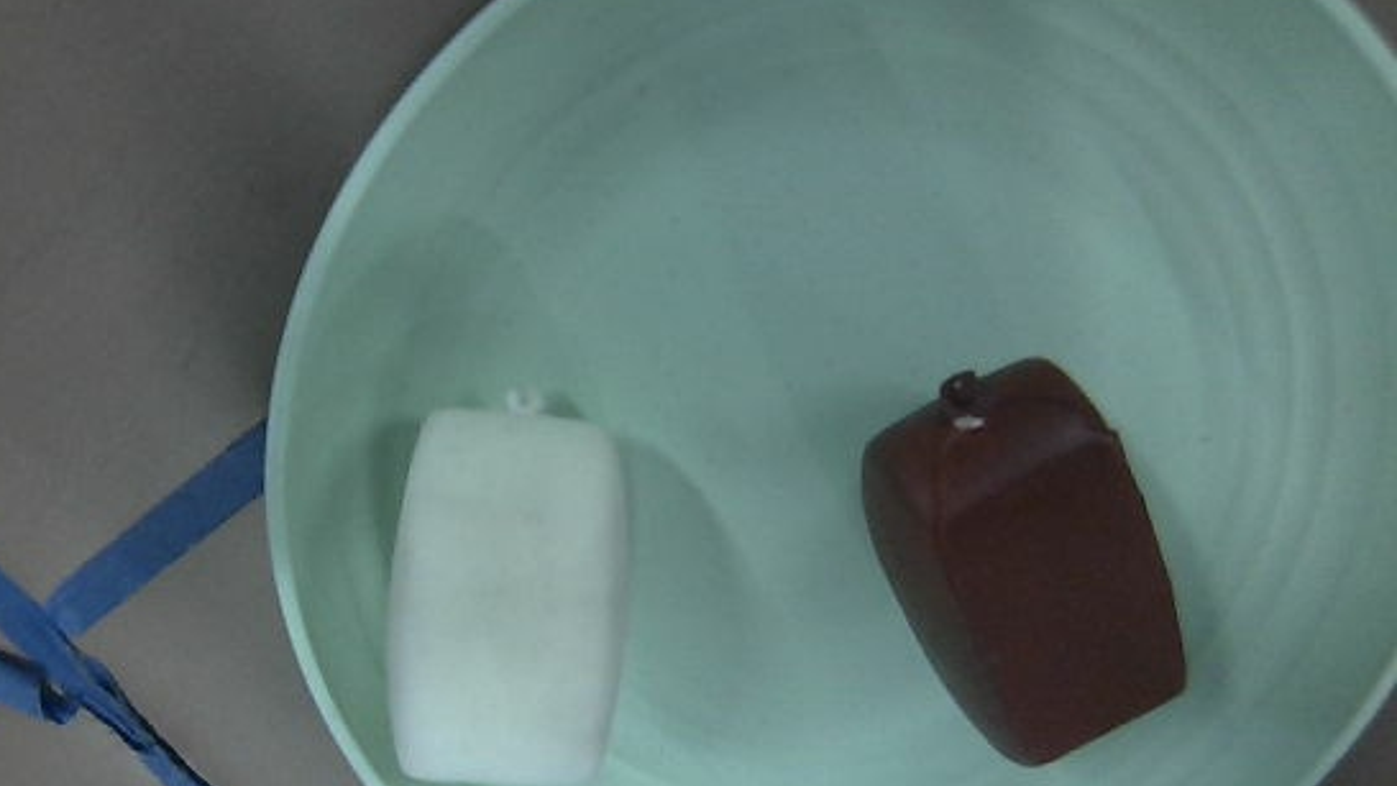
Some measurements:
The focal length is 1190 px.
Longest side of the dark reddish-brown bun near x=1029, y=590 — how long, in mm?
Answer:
About 61 millimeters, I think.
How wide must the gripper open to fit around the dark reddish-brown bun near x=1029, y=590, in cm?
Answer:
I'd estimate 4.1 centimeters.
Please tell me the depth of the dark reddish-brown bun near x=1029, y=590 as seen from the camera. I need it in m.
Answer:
It's 0.177 meters away.
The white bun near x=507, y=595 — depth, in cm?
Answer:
Close to 17.9 centimeters.
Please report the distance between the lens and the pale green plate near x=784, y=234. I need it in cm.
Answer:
It's about 19.8 centimeters away.
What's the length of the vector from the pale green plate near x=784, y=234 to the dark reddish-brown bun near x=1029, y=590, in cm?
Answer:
About 7.1 centimeters apart.
